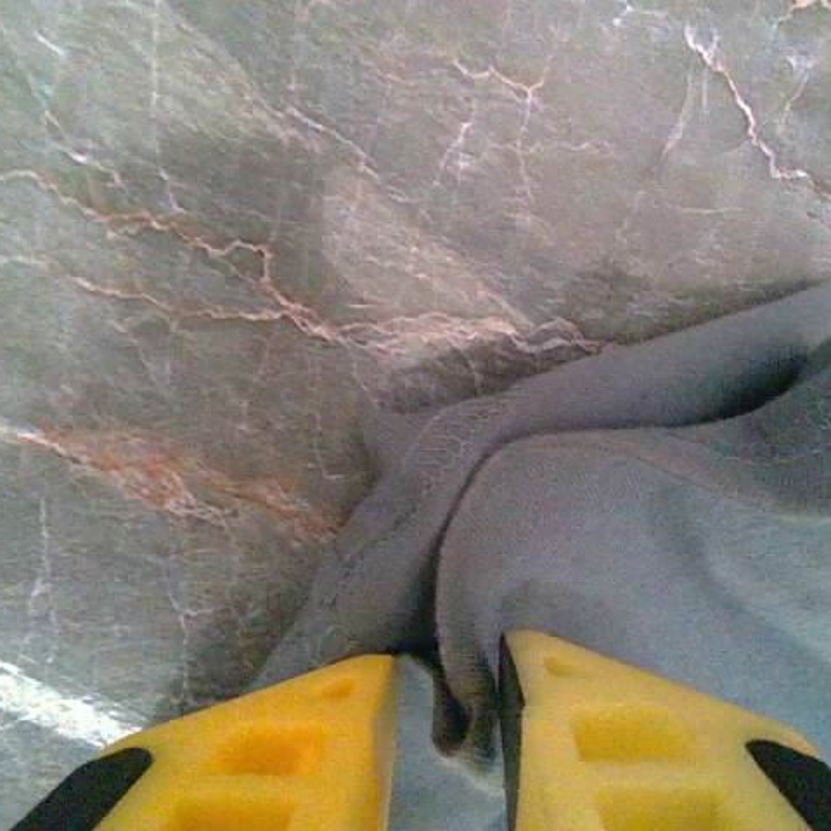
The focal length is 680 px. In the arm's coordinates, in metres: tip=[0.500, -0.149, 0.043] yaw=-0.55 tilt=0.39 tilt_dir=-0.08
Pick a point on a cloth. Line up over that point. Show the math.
Cloth: at (745, 506)
Going straight down, the gripper lands at: (446, 669)
Offset right in the image ≈ 0.050 m
Offset up in the image ≈ 0.016 m
Image right, in the arm's axes = (cos(yaw), sin(yaw)) = (cos(-0.55), sin(-0.55)) = (0.853, -0.523)
Image up, in the arm's axes = (-sin(yaw), cos(yaw)) = (0.523, 0.853)
Move = offset right × image right + offset up × image up = 0.050 × (0.853, -0.523) + 0.016 × (0.523, 0.853) = (0.051, -0.013) m
Goal = tip + move = (0.500, -0.149) + (0.051, -0.013) = (0.551, -0.162) m
Length of the move = √(0.051² + (-0.013)²) = 0.053 m
Already lined up (within 0.02 m)? 0.053 ≥ 0.02, so no
